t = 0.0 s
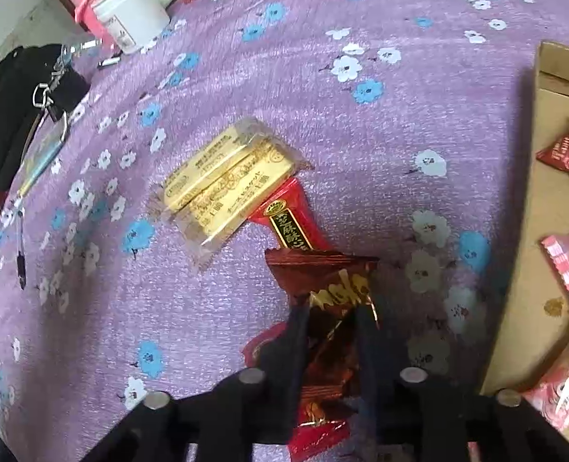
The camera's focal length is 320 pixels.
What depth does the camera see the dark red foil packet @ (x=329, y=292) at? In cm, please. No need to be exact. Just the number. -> 12
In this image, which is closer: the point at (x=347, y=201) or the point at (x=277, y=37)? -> point at (x=347, y=201)
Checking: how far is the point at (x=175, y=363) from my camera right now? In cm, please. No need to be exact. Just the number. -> 17
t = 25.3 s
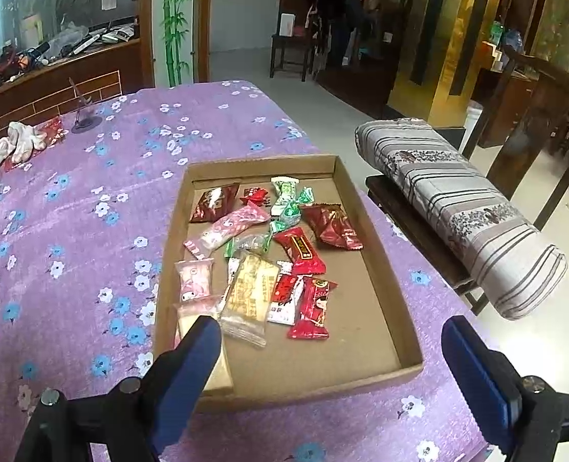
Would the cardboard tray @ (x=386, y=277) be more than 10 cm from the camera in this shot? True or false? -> true
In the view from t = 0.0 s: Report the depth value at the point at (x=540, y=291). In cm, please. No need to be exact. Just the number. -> 11
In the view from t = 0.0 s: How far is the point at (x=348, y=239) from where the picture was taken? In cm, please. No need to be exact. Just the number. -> 16
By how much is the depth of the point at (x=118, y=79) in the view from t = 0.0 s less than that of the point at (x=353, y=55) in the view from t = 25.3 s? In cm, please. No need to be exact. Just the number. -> 263
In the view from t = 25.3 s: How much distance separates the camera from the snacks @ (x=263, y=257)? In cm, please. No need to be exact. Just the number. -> 30
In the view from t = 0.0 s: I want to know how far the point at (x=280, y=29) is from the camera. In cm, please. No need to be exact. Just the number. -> 25
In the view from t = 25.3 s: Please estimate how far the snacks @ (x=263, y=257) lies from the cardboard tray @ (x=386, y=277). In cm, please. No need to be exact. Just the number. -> 12
